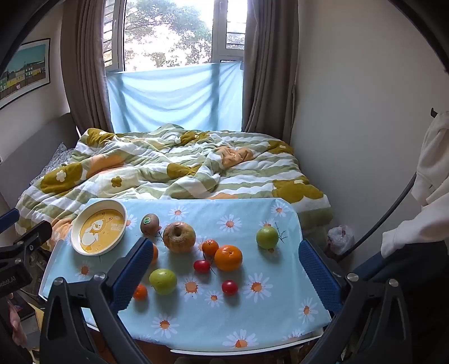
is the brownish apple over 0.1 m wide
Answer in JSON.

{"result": false}

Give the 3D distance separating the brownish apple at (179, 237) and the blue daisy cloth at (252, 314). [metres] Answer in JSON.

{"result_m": 0.221}

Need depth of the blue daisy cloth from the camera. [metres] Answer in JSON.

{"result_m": 0.270}

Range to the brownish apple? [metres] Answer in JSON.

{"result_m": 0.348}

